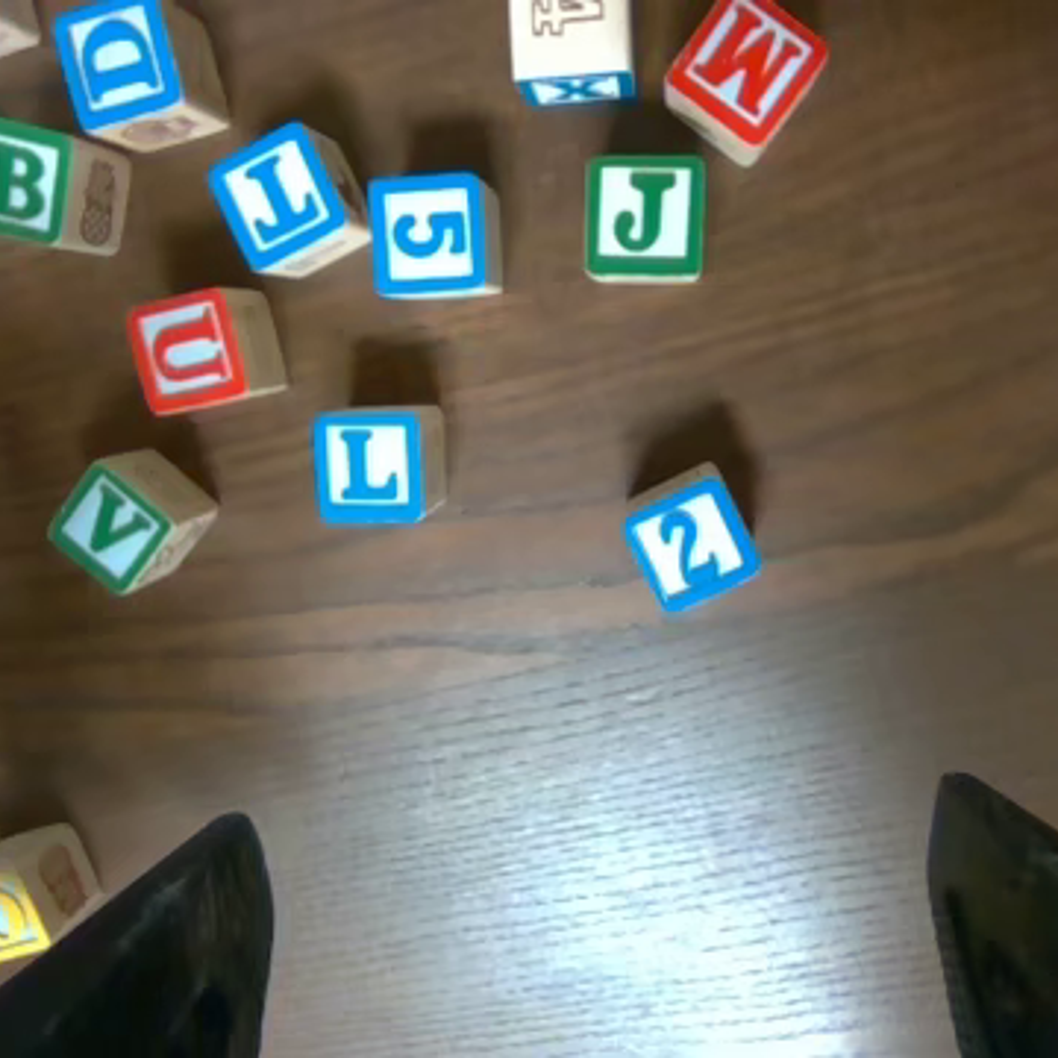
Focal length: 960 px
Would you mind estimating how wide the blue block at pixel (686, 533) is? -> About 30 millimetres
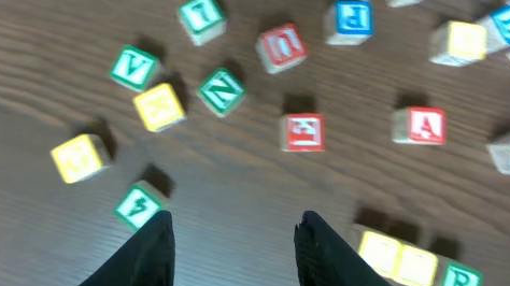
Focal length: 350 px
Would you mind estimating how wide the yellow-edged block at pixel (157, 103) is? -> About 32 millimetres
